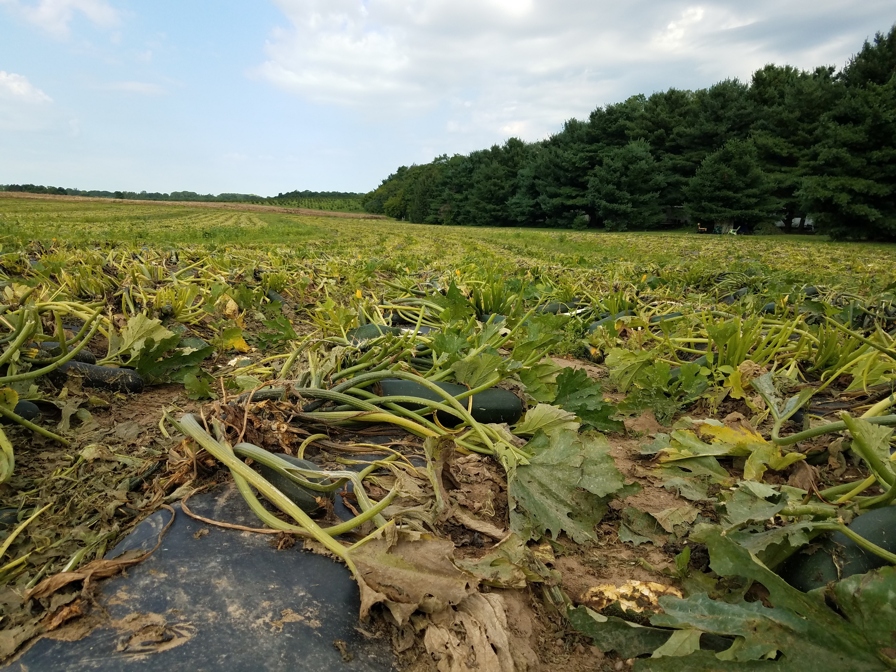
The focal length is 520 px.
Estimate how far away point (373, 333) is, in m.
2.445
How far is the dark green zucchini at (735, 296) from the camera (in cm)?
462.5
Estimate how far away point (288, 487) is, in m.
1.216
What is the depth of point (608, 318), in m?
3.666
